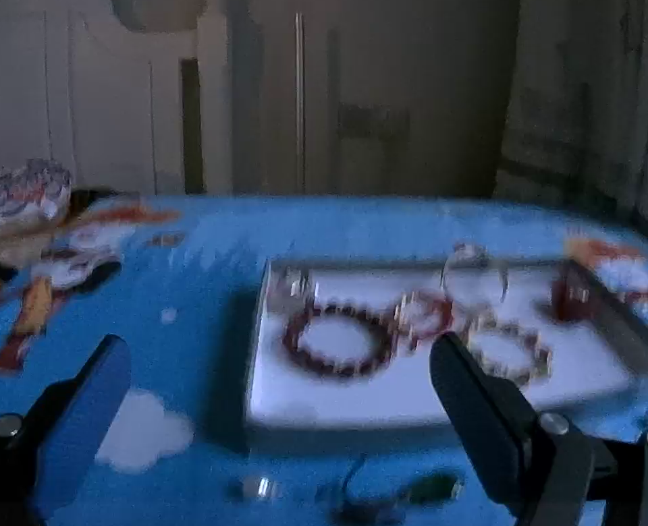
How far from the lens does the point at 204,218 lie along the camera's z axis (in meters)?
0.488

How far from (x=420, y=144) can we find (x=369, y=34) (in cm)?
30.6

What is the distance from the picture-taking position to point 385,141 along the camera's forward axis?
3.324 ft

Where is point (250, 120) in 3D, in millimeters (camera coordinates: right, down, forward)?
(-177, -350, 971)

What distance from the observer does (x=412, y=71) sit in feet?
3.083

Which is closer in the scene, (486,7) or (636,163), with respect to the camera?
(636,163)

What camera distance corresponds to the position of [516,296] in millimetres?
346

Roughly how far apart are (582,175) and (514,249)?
41.8 centimetres

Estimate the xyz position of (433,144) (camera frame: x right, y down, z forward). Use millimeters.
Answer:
(285, -299, 1018)

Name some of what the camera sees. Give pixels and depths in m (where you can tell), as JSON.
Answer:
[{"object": "thin bangle", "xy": [475, 271]}, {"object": "gold chain bracelet", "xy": [512, 352]}, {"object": "white headboard", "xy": [46, 69], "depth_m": 0.837}, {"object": "white tray", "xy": [391, 402], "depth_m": 0.238}, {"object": "dark red bead bracelet", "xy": [337, 342]}]

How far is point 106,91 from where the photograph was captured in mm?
886

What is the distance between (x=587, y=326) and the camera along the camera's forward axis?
0.990 ft

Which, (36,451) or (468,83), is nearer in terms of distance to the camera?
(36,451)

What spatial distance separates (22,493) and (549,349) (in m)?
0.307

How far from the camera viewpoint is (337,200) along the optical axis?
57.4cm

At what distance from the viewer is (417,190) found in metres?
1.067

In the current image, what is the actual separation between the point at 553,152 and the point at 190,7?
35.17 inches

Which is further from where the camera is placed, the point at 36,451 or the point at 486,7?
the point at 486,7
